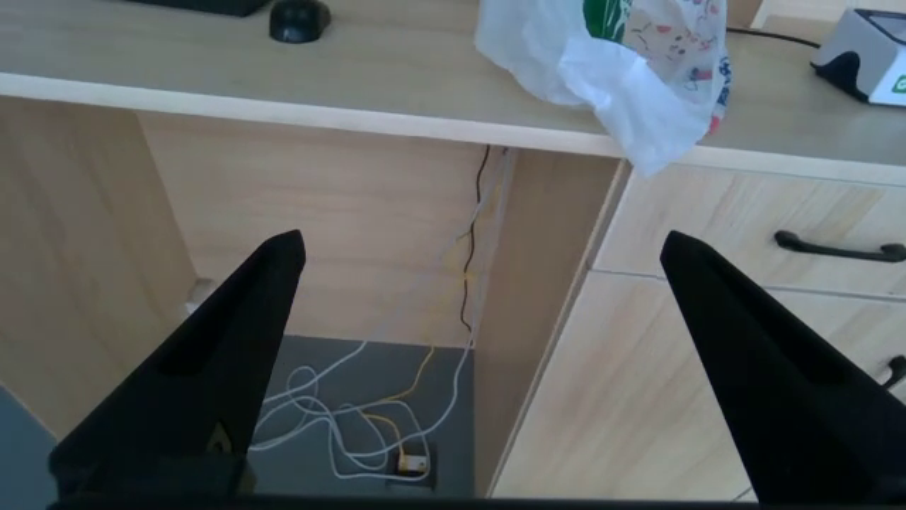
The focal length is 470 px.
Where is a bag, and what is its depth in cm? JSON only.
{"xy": [653, 85], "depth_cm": 30.8}
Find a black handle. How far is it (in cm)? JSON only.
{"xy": [803, 247], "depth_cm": 43.2}
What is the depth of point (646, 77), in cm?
30.5
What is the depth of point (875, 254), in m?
0.439
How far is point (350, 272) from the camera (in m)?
1.107
